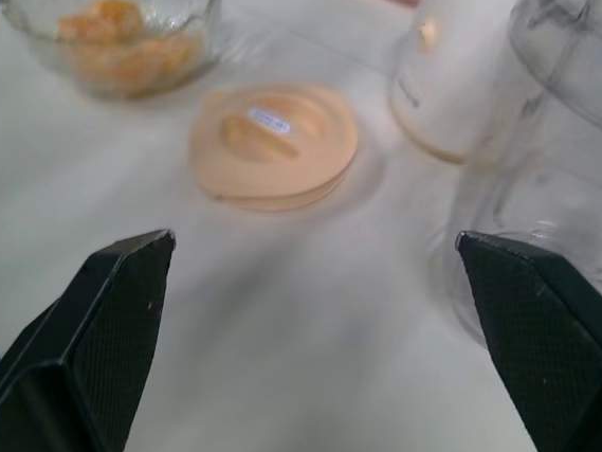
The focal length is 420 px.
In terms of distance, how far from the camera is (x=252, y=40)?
17.86 inches

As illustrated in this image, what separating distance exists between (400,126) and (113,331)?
0.330 metres

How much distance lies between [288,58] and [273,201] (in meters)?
0.206

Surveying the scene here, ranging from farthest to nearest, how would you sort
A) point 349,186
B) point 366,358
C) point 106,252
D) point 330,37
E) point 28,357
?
point 330,37, point 349,186, point 366,358, point 106,252, point 28,357

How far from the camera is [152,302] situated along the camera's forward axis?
0.086m

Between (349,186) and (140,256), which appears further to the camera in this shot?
(349,186)

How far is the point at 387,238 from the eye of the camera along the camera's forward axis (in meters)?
0.286

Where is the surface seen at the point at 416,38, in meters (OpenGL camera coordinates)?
(0.085, 0.139, -0.310)

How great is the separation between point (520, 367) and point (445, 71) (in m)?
0.260

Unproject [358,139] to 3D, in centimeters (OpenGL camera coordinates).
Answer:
(4.8, 7.2, -34.9)

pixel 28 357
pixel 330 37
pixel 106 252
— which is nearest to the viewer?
pixel 28 357

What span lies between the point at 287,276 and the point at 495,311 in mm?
189

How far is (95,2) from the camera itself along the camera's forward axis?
0.409 meters

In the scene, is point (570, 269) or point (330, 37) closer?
point (570, 269)

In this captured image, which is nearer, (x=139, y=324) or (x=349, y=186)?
(x=139, y=324)

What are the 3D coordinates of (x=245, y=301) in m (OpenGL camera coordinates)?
(-0.034, -0.046, -0.258)

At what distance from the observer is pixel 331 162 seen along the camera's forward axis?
1.009 ft

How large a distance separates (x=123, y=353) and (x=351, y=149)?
0.267m

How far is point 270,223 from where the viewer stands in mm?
295

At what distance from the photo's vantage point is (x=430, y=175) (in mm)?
322

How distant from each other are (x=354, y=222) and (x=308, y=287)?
0.199 ft

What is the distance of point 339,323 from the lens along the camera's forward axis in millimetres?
250

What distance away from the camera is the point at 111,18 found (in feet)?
1.346
